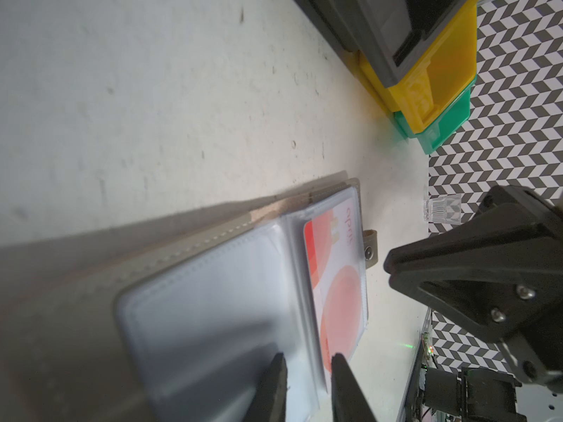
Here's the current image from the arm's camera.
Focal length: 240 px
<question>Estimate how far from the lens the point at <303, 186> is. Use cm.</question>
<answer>It's 11.9 cm away.</answer>
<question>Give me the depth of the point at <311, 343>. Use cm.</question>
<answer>Estimated at 10.8 cm.</answer>
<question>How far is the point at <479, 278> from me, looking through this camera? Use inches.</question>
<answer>Depth: 4.3 in.</answer>
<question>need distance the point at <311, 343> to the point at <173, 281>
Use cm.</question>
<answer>They're about 7.5 cm apart.</answer>
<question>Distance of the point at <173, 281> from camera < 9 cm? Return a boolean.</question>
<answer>true</answer>
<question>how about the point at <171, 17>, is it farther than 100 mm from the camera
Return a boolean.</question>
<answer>false</answer>
